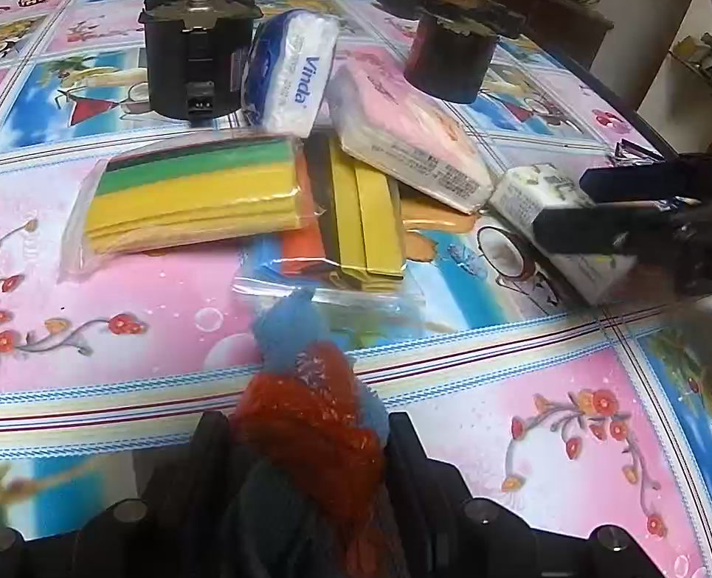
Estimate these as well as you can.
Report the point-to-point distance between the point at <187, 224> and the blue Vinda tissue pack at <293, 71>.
7.5 cm
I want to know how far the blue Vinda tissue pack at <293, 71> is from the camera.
16.5 cm
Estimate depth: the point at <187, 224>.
14.7 cm
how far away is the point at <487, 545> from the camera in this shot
6.8 cm
